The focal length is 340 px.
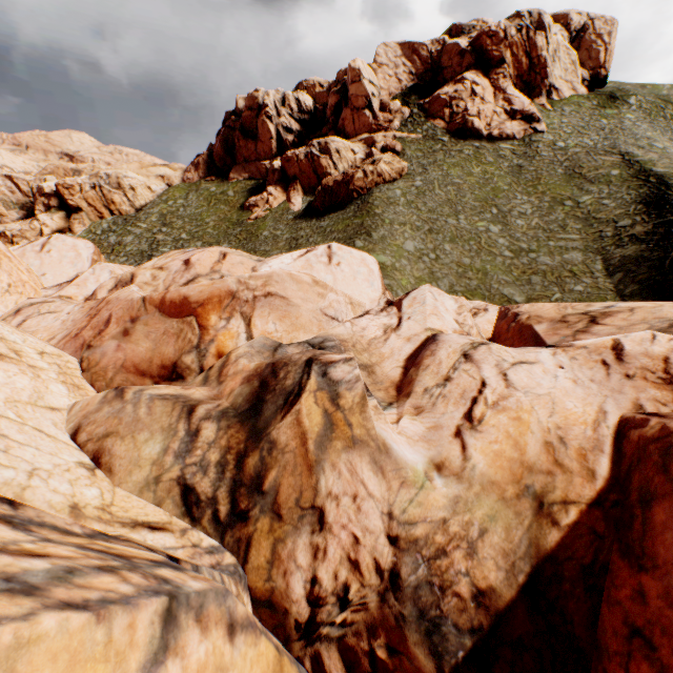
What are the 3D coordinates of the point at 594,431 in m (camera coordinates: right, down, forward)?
(5.14, 1.89, 6.70)

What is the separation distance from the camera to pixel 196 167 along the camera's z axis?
52.9 meters

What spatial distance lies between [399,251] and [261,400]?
85.6 ft

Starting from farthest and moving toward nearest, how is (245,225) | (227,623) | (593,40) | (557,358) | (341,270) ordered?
(593,40) > (245,225) > (341,270) > (557,358) > (227,623)

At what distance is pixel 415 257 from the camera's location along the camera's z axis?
30.2m

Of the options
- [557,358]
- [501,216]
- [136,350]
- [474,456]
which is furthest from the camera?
[501,216]

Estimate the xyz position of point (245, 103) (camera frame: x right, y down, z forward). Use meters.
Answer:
(-13.63, -34.91, 50.44)

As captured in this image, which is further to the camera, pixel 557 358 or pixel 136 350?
pixel 136 350

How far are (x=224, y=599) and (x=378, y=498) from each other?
3623 millimetres

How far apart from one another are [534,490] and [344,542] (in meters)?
3.56

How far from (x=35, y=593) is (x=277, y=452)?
4.65 metres

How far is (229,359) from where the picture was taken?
344 inches

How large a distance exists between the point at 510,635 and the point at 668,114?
69.0 meters

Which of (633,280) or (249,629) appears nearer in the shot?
(249,629)

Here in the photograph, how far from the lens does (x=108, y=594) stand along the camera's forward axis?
2.02 metres

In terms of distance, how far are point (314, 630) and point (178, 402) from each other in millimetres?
4740

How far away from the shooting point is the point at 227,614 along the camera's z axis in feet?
8.86

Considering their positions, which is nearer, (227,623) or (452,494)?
(227,623)

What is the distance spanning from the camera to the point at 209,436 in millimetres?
6699

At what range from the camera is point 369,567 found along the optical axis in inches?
220

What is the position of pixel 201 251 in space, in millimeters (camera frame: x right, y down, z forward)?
(-5845, -3661, 14555)

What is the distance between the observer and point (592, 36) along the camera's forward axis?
2005 inches

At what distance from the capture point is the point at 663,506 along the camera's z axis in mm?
4867
